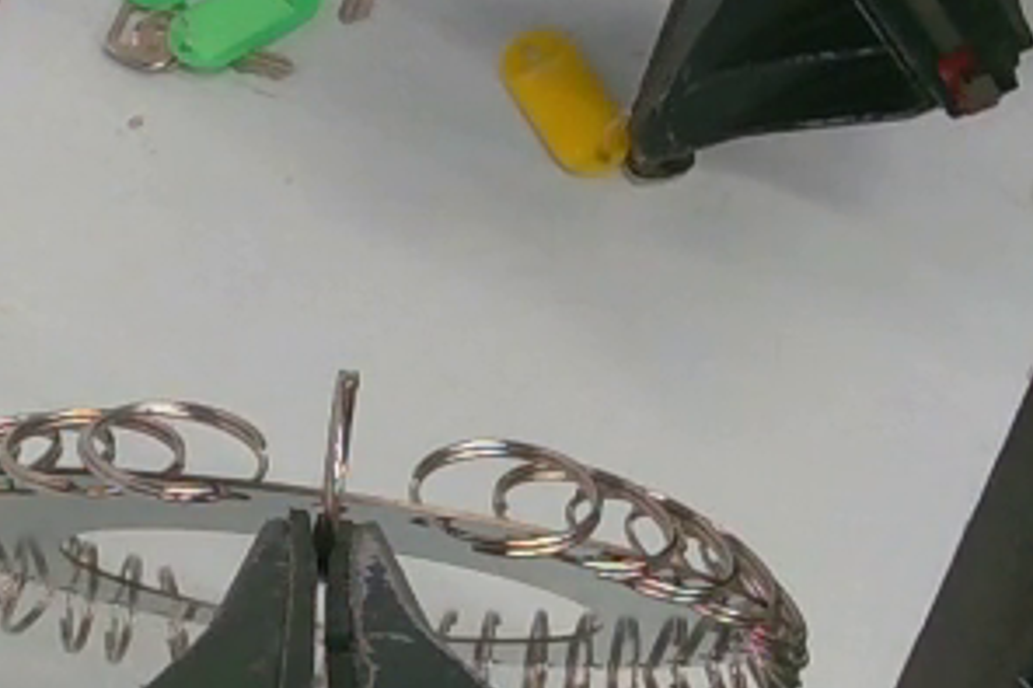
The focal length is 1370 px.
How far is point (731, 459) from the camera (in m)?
0.35
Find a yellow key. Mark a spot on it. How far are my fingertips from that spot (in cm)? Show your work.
Where the fingertips would meet: pixel (319, 553), depth ≈ 14.9 cm
Yellow key: pixel (553, 82), depth ≈ 38.6 cm
Ahead = object depth − fingertip depth = 38.6 − 14.9 = 23.7 cm
Right of the fingertips ≈ 6.3 cm
Down from the fingertips ≈ -10.5 cm
Distance = √(ahead² + right² + down²) = √(23.7² + 6.3² + (-10.5)²) = 26.7 cm
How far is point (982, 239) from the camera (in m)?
0.38
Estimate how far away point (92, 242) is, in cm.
37.3
